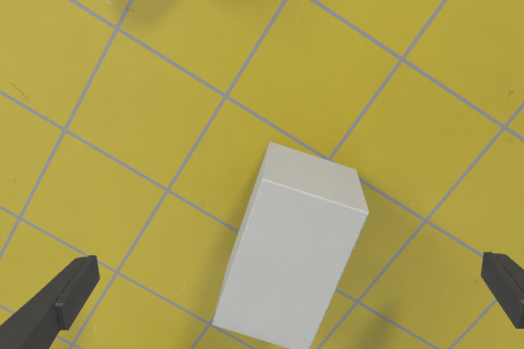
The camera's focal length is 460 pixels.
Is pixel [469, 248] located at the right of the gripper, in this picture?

Yep

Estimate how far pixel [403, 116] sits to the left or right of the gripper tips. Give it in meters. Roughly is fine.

0.04 meters to the right

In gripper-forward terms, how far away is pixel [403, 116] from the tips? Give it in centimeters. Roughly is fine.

3 centimeters

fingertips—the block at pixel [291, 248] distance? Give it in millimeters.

5 millimeters

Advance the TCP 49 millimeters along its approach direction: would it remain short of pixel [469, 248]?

Nope

